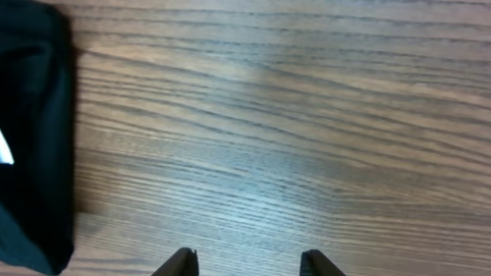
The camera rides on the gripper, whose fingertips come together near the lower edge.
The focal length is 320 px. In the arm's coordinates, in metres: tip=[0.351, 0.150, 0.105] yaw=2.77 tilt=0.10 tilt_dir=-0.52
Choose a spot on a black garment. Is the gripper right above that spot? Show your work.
Black garment: at (5, 66)
Spot straight below the gripper: (265, 132)
Gap right in the image ≈ -0.154 m
Gap up in the image ≈ 0.040 m
Image right, in the arm's axes = (cos(yaw), sin(yaw)) = (cos(2.77), sin(2.77)) = (-0.932, 0.363)
Image up, in the arm's axes = (-sin(yaw), cos(yaw)) = (-0.363, -0.932)
Move = gap right · image right + gap up · image up = -0.154 · (-0.932, 0.363) + 0.040 · (-0.363, -0.932) = (0.129, -0.093) m
Goal = tip + move = (0.351, 0.150) + (0.129, -0.093) = (0.480, 0.057) m
Length of the move = √(0.129² + (-0.093)²) = 0.159 m
Lined up (within 0.02 m)? 0.159 ≥ 0.02, so no
